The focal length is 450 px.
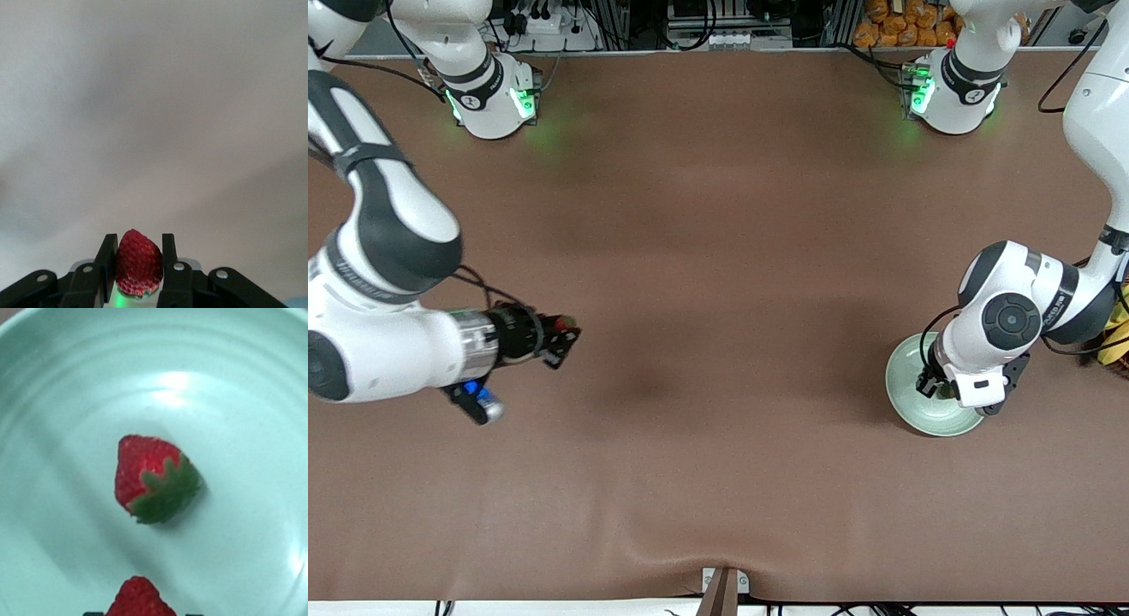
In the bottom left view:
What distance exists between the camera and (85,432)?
186 mm

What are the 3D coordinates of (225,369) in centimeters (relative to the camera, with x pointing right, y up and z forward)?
(2.8, 3.6, 17.6)

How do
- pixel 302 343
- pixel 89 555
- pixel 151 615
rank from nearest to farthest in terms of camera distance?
1. pixel 151 615
2. pixel 302 343
3. pixel 89 555

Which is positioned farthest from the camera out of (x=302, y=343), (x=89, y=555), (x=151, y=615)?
(x=89, y=555)

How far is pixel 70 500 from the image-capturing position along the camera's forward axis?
189 mm

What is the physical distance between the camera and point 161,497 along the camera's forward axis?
0.533 ft

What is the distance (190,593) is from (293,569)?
4.4cm

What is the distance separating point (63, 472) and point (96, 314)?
0.210 ft

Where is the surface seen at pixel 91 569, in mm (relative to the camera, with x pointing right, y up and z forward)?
(-26, -46, 189)

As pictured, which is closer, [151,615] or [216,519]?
[151,615]

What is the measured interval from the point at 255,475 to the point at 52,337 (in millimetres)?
96

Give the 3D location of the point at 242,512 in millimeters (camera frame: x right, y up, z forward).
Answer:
(36, -21, 181)

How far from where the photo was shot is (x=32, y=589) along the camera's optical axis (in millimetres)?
192

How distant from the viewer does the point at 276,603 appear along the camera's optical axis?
0.181 m

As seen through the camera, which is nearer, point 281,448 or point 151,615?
point 151,615

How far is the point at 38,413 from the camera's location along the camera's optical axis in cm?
18.4

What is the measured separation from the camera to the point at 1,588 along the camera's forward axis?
0.192 meters

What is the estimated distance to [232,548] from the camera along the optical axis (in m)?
0.182

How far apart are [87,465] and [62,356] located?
4.4 cm

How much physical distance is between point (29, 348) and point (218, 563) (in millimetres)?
113

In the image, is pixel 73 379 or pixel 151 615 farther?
pixel 73 379

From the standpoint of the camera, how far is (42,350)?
0.176m

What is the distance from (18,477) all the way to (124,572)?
0.060 m
